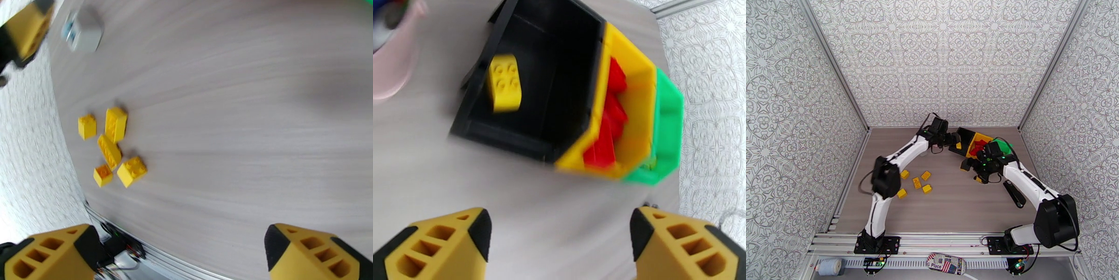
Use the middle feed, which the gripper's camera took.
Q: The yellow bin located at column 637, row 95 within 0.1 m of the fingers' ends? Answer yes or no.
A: No
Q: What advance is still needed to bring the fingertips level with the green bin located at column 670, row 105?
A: 28.7 cm
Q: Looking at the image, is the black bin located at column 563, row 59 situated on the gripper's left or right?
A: Right
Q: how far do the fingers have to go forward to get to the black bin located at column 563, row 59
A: 22.0 cm
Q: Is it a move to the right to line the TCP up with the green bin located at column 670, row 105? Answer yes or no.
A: Yes
